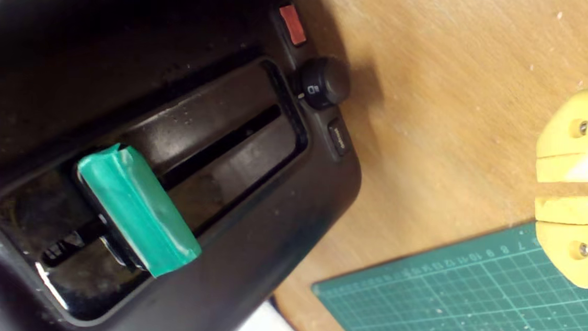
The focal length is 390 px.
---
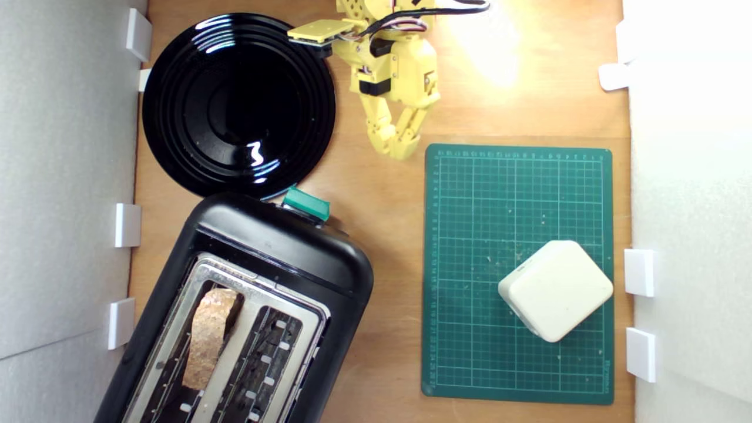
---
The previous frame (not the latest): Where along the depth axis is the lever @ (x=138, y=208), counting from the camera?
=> 0.166 metres
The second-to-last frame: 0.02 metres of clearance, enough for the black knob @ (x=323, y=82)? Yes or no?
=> no
